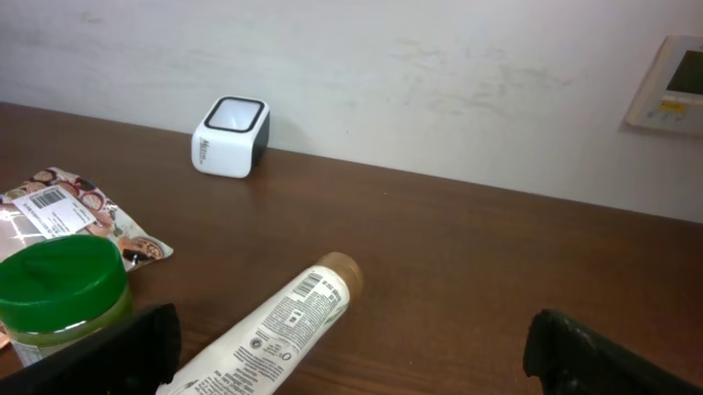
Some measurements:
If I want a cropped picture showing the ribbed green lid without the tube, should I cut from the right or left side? right
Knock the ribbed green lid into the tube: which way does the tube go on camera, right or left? right
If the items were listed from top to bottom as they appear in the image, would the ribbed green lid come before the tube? yes
